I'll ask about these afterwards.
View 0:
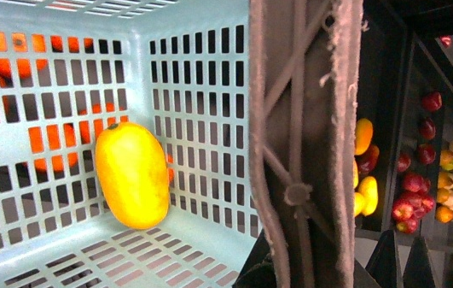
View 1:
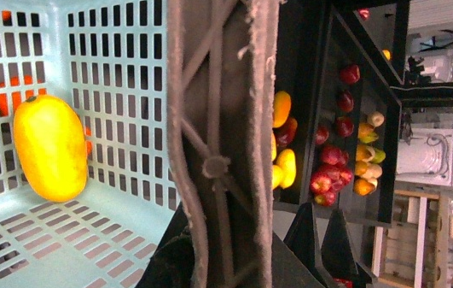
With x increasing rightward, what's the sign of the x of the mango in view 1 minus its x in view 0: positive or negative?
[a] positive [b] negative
b
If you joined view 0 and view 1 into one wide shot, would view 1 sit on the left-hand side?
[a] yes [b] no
b
